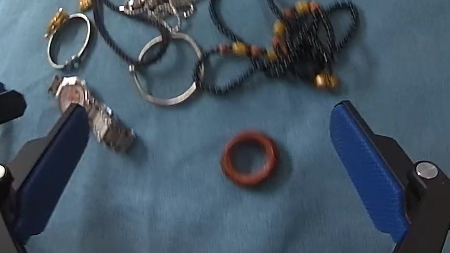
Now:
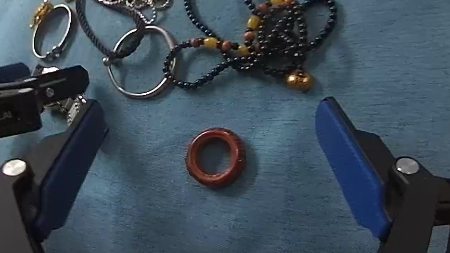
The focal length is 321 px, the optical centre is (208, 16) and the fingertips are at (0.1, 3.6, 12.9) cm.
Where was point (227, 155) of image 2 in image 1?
[261, 157]
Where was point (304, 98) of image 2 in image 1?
[332, 100]
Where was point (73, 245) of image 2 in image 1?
out of view
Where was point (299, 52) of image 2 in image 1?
[326, 56]
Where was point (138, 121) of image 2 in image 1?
[168, 127]
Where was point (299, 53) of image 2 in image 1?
[326, 56]
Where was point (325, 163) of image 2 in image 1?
[342, 166]
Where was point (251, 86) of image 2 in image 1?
[280, 89]
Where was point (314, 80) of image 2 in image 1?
[340, 82]
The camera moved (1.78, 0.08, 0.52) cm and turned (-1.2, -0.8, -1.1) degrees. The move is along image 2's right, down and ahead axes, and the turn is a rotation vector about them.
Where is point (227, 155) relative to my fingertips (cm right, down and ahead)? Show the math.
In image 1: (261, 157)
Lens distortion: too large to triangulate
Estimated depth ≈ 14.3 cm
Right of the camera ≈ 0.9 cm
Down from the camera ≈ 6.7 cm
From the fingertips = (right, down, depth) − fingertips = (0.9, 6.7, 14.3) − (0.1, 3.6, 12.9) = (0.8, 3.1, 1.4) cm
Between the fingers? no
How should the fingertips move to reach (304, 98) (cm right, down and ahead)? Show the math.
In image 1: (332, 100)
Lens distortion: too large to triangulate
Estimated depth ≈ 14.2 cm
Right of the camera ≈ 4.5 cm
Down from the camera ≈ 3.8 cm
From the fingertips = (right, down, depth) − fingertips = (4.5, 3.8, 14.2) − (0.1, 3.6, 12.9) = (4.4, 0.2, 1.3) cm
Between the fingers? maybe
